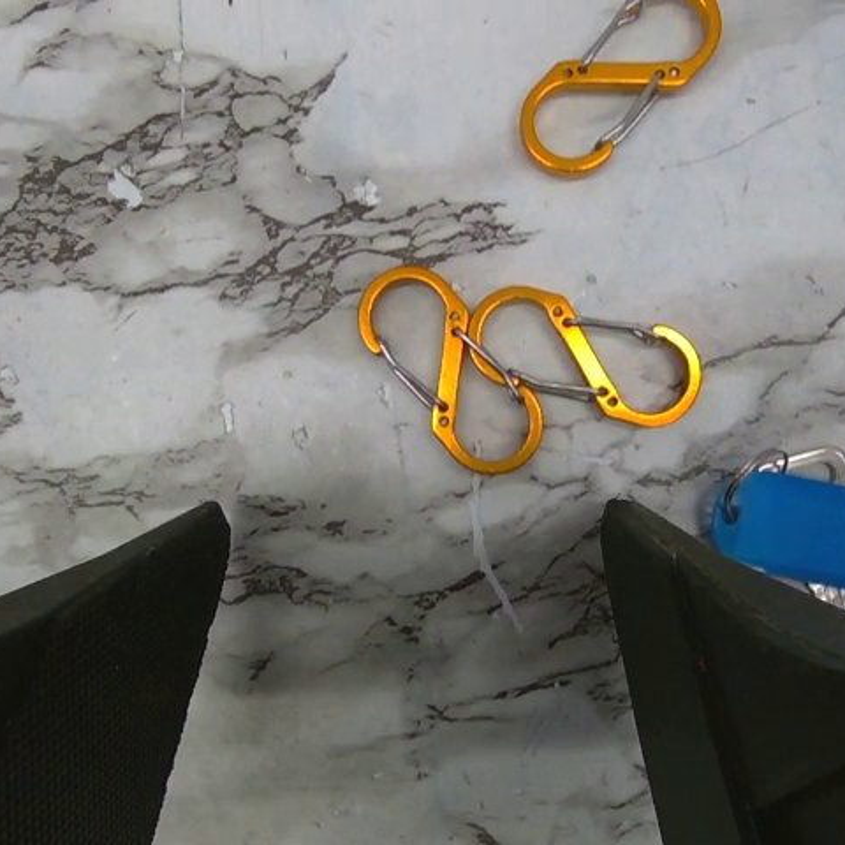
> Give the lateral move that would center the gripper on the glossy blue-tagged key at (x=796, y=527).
8.1 centimeters to the right to line up with the glossy blue-tagged key at (x=796, y=527).
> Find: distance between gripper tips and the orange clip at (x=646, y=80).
10.7 centimeters in a straight line.
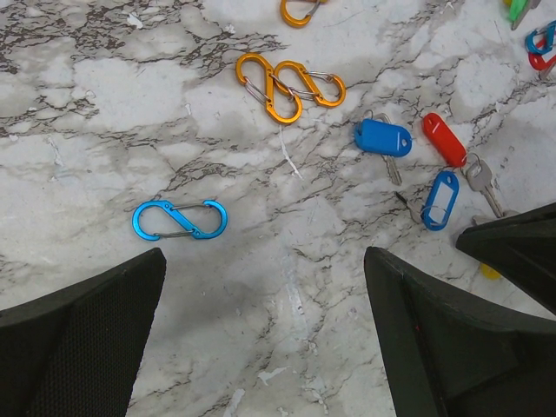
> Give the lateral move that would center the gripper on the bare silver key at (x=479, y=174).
16.6 centimeters to the right to line up with the bare silver key at (x=479, y=174).
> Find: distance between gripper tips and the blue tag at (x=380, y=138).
13.5 centimeters in a straight line.
